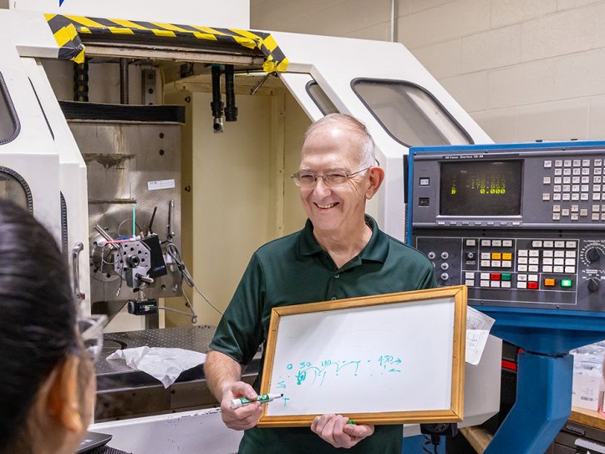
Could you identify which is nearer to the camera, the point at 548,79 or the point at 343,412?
the point at 343,412

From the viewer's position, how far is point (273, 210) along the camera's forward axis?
297 centimetres

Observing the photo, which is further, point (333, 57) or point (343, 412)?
point (333, 57)

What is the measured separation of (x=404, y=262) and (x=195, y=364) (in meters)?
0.58

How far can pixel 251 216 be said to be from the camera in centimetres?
292

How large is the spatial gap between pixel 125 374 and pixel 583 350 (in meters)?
1.52

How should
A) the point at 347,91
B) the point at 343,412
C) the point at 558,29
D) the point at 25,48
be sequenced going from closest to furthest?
the point at 343,412 → the point at 25,48 → the point at 347,91 → the point at 558,29

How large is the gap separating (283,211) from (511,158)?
1333 millimetres

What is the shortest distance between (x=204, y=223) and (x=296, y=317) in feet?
4.27

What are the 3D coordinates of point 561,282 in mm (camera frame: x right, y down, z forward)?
(583, 126, 1697)

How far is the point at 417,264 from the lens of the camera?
61.4 inches

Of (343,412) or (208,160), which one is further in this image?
(208,160)

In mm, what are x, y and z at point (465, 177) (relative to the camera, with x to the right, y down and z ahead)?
(386, -118, 1773)

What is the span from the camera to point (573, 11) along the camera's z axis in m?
2.62

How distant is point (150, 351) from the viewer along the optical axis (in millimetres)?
1805

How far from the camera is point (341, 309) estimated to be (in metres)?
1.46

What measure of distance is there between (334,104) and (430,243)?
0.51m

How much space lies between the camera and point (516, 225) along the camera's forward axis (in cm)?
174

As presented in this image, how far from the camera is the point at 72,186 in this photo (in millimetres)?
1540

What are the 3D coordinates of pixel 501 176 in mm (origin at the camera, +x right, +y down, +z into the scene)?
(465, -118, 1751)

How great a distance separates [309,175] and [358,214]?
0.13 m

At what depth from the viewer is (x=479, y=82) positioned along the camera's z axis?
115 inches

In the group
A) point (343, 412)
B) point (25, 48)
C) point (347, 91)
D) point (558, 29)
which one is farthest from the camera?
point (558, 29)
